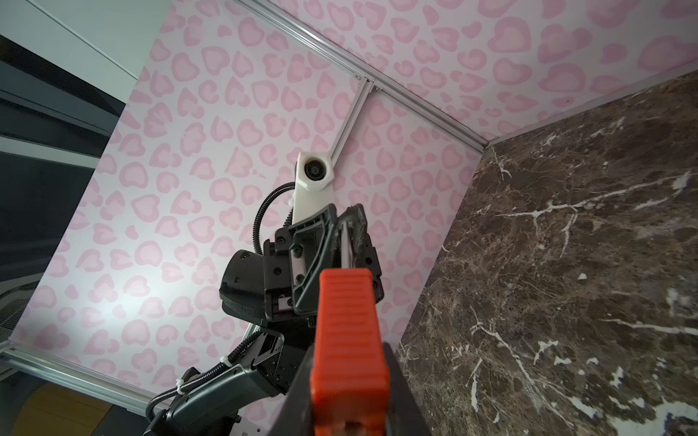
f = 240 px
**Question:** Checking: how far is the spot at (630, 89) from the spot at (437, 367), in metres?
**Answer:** 0.571 metres

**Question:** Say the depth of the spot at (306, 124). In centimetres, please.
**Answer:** 71.0 centimetres

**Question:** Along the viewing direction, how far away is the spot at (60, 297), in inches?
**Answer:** 25.1 inches

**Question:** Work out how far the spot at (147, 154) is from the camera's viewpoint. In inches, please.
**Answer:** 26.0 inches

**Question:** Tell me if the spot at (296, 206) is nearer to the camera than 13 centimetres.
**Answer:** no

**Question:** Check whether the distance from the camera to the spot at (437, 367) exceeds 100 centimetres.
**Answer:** no

